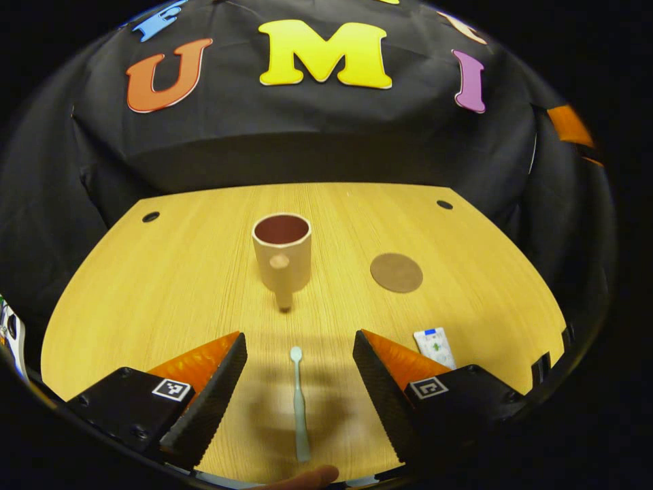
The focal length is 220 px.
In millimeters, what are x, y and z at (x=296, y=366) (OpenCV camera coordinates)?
(-27, 141, 199)

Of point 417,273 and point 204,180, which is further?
point 204,180

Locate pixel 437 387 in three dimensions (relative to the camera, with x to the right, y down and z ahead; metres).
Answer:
(0.050, 0.067, 0.068)

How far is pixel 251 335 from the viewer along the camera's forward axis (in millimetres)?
227

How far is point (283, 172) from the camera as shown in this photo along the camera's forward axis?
1.783ft

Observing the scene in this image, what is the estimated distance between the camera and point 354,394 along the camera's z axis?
0.18 meters

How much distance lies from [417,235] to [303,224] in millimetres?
257

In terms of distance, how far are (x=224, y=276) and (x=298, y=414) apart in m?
0.23

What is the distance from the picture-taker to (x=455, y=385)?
6.7 centimetres

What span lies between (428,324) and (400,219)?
0.27 meters

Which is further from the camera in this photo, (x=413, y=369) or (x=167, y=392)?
(x=413, y=369)

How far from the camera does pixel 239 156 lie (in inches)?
19.23

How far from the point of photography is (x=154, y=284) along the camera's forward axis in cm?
25.8

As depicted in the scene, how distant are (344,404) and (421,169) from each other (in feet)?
2.18

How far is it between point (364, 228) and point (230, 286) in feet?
0.87

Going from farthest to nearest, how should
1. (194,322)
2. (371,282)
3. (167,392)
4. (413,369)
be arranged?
(371,282), (194,322), (413,369), (167,392)

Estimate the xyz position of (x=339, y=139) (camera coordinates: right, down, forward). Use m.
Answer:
(0.039, -0.294, 0.503)

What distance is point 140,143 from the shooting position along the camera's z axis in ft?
1.24

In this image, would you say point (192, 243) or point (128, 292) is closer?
point (128, 292)

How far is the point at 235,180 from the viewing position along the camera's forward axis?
532mm

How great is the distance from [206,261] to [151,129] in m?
0.46

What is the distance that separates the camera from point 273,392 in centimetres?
17.4

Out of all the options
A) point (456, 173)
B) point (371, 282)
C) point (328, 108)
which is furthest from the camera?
point (456, 173)
